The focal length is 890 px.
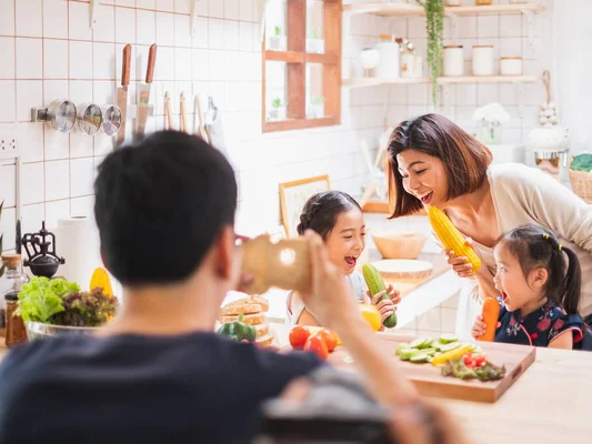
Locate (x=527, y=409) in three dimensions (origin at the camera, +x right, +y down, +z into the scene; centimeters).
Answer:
(44, 36, 171)

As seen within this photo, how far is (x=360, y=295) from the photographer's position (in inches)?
115

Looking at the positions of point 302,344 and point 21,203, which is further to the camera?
point 21,203

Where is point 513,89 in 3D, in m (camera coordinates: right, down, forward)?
(1.23, -0.75, 5.04)

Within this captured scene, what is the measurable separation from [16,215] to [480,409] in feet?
4.75

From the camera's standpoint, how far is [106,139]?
2.88 metres

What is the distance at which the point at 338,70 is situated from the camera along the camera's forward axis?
460 centimetres

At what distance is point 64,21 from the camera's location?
2.68 m

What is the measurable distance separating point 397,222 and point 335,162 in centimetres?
45

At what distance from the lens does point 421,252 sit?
14.7 feet

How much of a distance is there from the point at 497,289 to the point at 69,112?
1404mm

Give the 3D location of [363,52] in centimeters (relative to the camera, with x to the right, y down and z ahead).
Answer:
(35, -88, 462)

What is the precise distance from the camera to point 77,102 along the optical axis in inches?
108

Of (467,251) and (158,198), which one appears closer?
(158,198)

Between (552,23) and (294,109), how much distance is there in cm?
151

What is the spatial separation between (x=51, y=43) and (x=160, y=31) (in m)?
0.57

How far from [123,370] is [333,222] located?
1.92 metres

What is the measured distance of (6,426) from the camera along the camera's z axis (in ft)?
2.92

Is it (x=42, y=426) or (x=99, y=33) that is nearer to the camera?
(x=42, y=426)

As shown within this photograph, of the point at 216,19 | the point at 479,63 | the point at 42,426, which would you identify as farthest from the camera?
the point at 479,63

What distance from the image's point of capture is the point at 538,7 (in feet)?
15.4

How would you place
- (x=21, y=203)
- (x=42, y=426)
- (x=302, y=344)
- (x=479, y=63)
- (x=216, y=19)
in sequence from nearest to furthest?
(x=42, y=426) < (x=302, y=344) < (x=21, y=203) < (x=216, y=19) < (x=479, y=63)

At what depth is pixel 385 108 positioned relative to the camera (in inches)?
207
